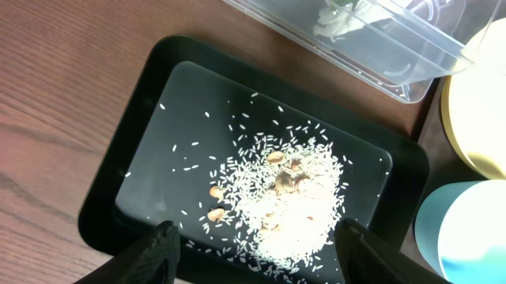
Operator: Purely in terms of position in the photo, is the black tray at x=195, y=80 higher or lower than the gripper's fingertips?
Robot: higher
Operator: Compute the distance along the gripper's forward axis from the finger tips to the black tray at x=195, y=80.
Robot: 17.4 centimeters
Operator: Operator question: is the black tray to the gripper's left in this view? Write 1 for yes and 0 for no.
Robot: 1
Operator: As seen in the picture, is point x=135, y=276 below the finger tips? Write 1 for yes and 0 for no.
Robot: 1
